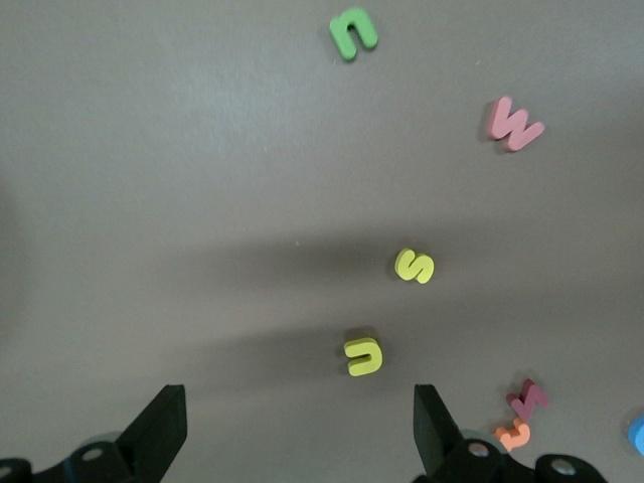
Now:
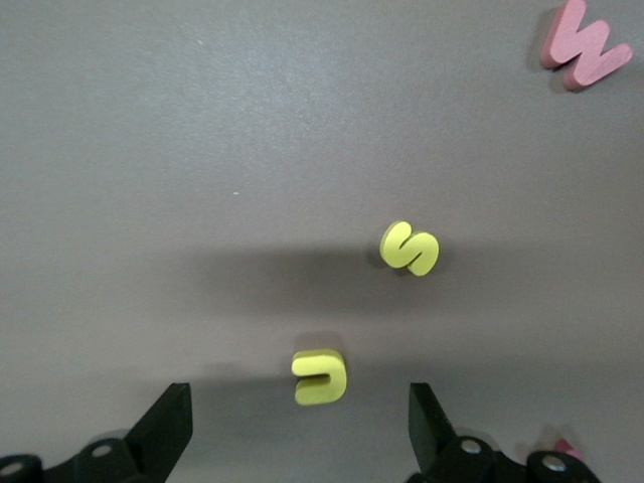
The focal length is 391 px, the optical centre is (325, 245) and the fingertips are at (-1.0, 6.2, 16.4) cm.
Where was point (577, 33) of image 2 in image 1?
[508, 118]
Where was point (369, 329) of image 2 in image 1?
[393, 321]
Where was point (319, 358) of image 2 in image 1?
[362, 344]
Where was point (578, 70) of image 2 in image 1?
[511, 141]
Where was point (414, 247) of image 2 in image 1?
[417, 265]
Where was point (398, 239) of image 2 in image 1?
[407, 262]
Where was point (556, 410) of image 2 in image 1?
[524, 356]
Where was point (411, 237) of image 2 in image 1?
[415, 259]
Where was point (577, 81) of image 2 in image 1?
[511, 147]
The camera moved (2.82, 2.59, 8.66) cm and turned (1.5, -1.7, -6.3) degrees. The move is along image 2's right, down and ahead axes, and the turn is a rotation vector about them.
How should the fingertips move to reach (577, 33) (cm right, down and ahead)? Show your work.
In image 1: (508, 118)
Lens distortion: small
Without the rotation = (508, 118) rotated by (-1.5, 1.7, 6.3) degrees = (533, 149)
Parallax in y = 149 − 33 = 116 px
Pixels from centre = 149 − 245 = -96 px
Depth = (focal length × move down − pixels from centre × move ahead) / parallax = (391 × 2.59 − (-96) × 8.66) / 116 = (1012.69 − (-831.36)) / 116 = 1844.05 / 116 = 15.9 cm
Right of the camera ≈ 10.4 cm
Down from the camera ≈ -8.7 cm
From the fingertips = (right, down, depth) − fingertips = (10.4, -8.7, 15.9) − (-1.0, 6.2, 16.4) = (11.4, -14.9, -0.5) cm
If I closed now, would that point be between the fingertips? no
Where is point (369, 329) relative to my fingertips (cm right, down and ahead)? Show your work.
In image 1: (393, 321)
Lens distortion: small
Without the rotation = (393, 321) rotated by (-1.5, 1.7, 6.3) degrees = (396, 340)
Parallax in x = 396 − 369 = 27 px
Pixels from centre = 396 − 325 = 71 px
Depth = (focal length × move right − pixels from centre × move ahead) / parallax = (391 × 2.82 − 71 × 8.66) / 27 = (1102.62 − 614.86) / 27 = 487.76 / 27 = 18.1 cm
Right of the camera = (x − centre x) × depth / focal length = (369 − 325) × 18.1 / 391 = 2.0 cm
Down from the camera = (y − centre y) × depth / focal length = (329 − 245) × 18.1 / 391 = 3.9 cm
From the fingertips = (right, down, depth) − fingertips = (2.0, 3.9, 18.1) − (-1.0, 6.2, 16.4) = (3.0, -2.3, 1.7) cm
If I closed now, would that point be between the fingertips? no
